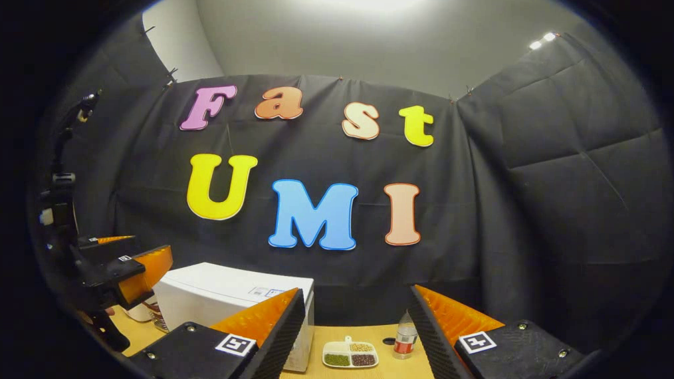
[INFO] lens-to-surface at x=396, y=141 distance (cm): 91
[INFO] the surface at x=233, y=171 camera range (cm): 83
[INFO] which nearer the surface at x=388, y=229 or the surface at x=514, y=165: surface at x=514, y=165
[INFO] range to the surface at x=219, y=120 (cm): 88
[INFO] range to the surface at x=314, y=102 (cm): 94
[INFO] the surface at x=349, y=186 distance from viewpoint (cm): 85
[INFO] the surface at x=388, y=229 distance from the surface at x=396, y=141 (cm): 44
[INFO] the surface at x=514, y=165 to the surface at x=314, y=102 straight line (cm): 91
